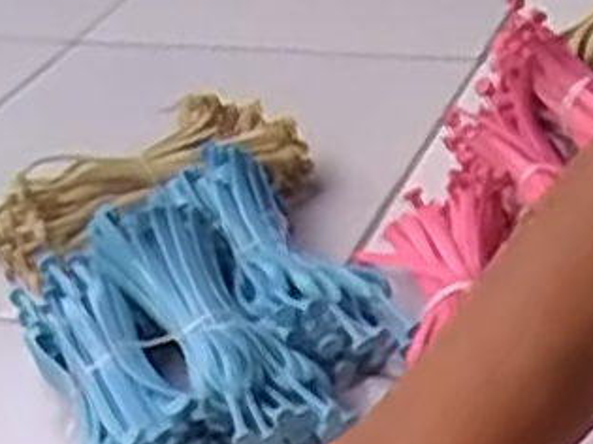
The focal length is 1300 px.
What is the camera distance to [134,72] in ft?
3.98

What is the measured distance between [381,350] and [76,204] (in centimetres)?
25.3

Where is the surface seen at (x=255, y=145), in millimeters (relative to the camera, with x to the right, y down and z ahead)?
(-27, -50, 862)

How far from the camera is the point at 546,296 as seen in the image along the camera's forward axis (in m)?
0.32

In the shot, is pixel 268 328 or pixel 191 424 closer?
pixel 191 424

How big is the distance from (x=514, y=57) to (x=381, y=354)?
21.7 cm

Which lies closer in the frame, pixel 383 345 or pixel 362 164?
pixel 383 345

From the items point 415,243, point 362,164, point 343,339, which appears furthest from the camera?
point 362,164

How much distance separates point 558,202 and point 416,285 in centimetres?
42.4

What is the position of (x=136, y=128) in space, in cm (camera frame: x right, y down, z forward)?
(-15.3, -8.9, 126.1)

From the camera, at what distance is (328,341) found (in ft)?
2.35

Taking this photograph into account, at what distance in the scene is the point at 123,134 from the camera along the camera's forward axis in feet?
4.08

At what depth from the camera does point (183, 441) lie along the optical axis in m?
0.65

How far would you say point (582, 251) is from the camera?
330mm

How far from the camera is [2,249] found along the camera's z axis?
881mm

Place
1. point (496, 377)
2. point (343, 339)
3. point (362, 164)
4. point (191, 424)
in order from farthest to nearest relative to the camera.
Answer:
point (362, 164) → point (343, 339) → point (191, 424) → point (496, 377)

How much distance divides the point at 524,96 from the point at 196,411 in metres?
0.31

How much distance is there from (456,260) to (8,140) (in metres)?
0.50

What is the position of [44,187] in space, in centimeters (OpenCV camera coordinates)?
(-16.4, -2.3, 86.4)

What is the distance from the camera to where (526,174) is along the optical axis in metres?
0.80

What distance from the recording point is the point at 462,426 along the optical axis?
11.78 inches

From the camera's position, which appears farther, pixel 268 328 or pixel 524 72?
pixel 524 72

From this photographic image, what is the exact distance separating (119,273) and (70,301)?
0.03 meters
